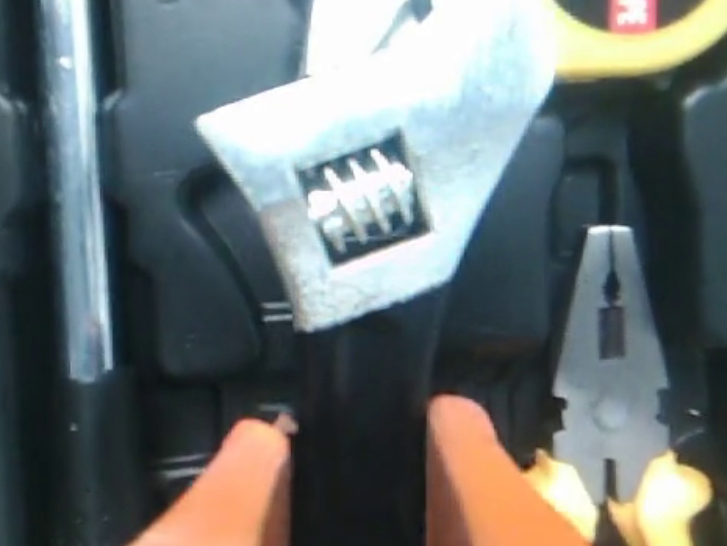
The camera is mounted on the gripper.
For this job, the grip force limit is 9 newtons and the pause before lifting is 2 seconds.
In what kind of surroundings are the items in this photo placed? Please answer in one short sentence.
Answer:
They are in a black molded tool case.
What's the z-distance of the surface at 360,8 from the camera? [inches] A rough figure will do. Tell me briefly.
Answer:
Depth: 4 in.
How far away does the surface at 430,165 sit from the point where this was shot? [inches] A rough figure will do. Tell me briefly.
Answer:
Roughly 4 in from the viewpoint.
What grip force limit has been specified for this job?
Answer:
The specified grip force limit is 9 newtons.
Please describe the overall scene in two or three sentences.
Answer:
Two orange gripper fingers are positioned on either side of the black handle of an adjustable wrench with a silver head. A pair of pliers with yellow on its handles lies to the right, and a metal shaft with a dark lower end is on the left. Part of a round yellow and black object with a red label is visible at the top right.
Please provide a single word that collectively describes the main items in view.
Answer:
Tools
